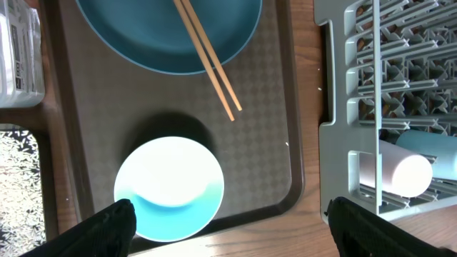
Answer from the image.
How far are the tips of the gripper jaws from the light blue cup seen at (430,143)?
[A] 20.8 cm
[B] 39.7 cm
B
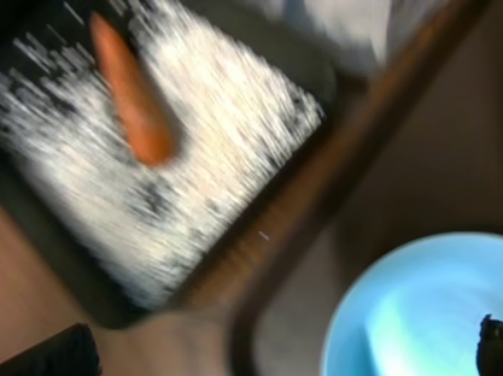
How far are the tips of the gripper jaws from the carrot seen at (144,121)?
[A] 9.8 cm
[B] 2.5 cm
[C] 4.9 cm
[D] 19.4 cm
D
